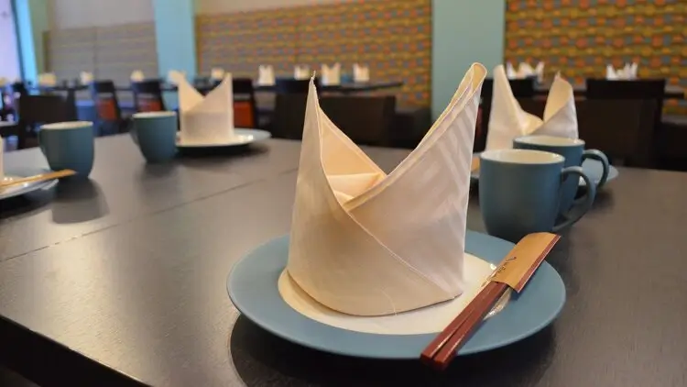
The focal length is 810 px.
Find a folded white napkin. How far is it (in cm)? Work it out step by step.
Position in the image: (384, 214)
Edge pixels: (323, 304), (483, 67)
Span in pixels = sqrt((483 - 323)**2 + (304 - 67)**2) = 286 px
Actual span ~ 22.4 cm
Depth = focal length * actual span / span in pixels = 810 * 22.4 / 286 = 63.4 cm
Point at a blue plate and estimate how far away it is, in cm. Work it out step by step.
Position in the image: (398, 347)
Edge pixels: (230, 297), (560, 311)
Span in pixels = sqrt((560 - 230)**2 + (311 - 297)**2) = 330 px
Actual span ~ 25.1 cm
Depth = focal length * actual span / span in pixels = 810 * 25.1 / 330 = 61.6 cm
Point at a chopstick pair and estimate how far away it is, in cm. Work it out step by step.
Position in the image: (489, 297)
Edge pixels: (427, 363), (548, 233)
Span in pixels = sqrt((548 - 427)**2 + (363 - 233)**2) = 178 px
Actual span ~ 13.6 cm
Depth = focal length * actual span / span in pixels = 810 * 13.6 / 178 = 61.9 cm
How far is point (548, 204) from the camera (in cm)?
83.0
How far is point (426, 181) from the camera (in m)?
0.634
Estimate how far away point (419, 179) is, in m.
0.631
